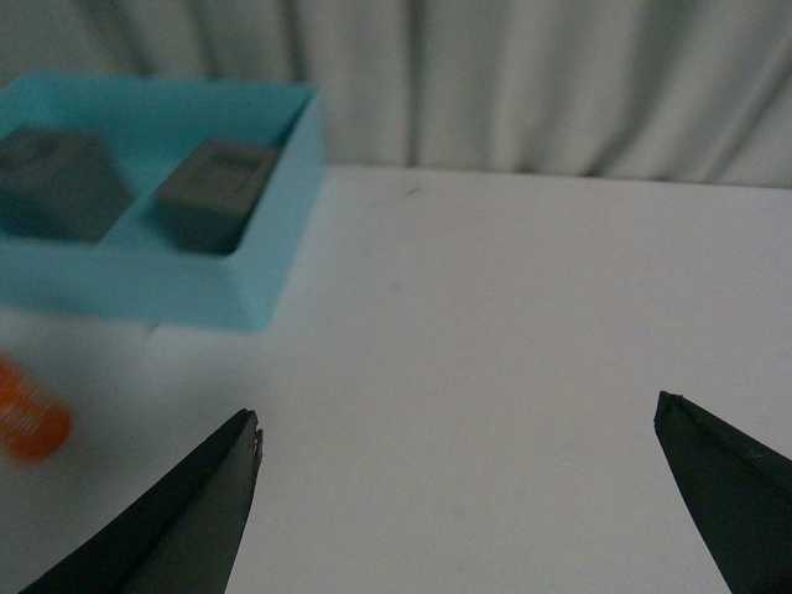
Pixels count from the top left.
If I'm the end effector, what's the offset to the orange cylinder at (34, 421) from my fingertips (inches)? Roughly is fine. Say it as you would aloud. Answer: Left: ten inches; down: seven inches; forward: seven inches
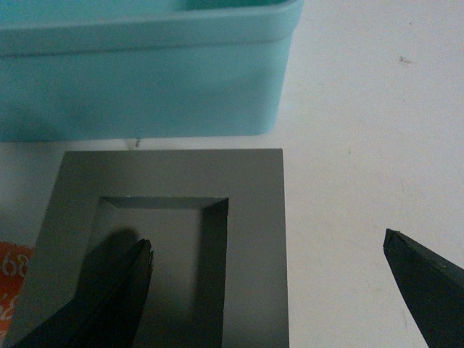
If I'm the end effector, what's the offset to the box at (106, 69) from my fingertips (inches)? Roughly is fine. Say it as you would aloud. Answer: Left: three inches; up: two inches; forward: three inches
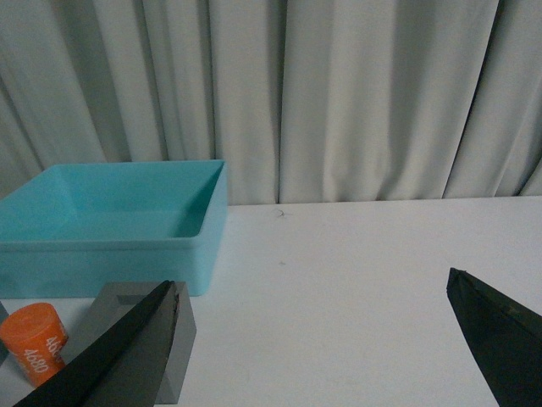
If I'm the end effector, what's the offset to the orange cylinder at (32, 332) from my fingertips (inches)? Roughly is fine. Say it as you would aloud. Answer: Left: nine inches; down: eight inches; forward: five inches
